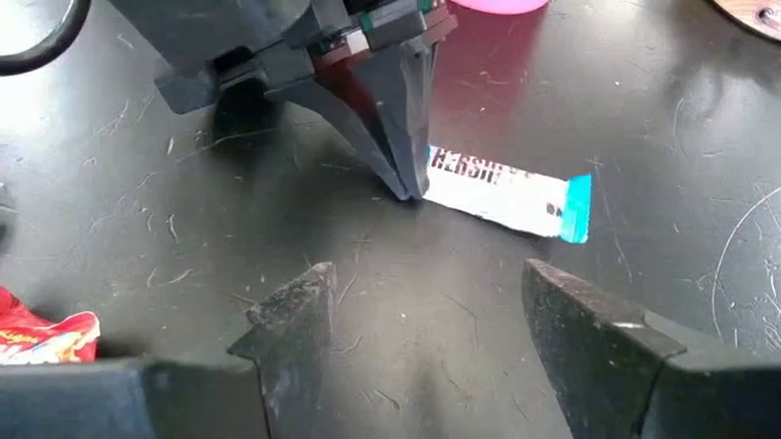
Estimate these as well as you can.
> What advance is still needed to bring the fingertips level with the red wrapper?
0.5in
> how far to strafe and how far to raise or lower to aim at the red wrapper
left: 5.0in / down: 1.2in
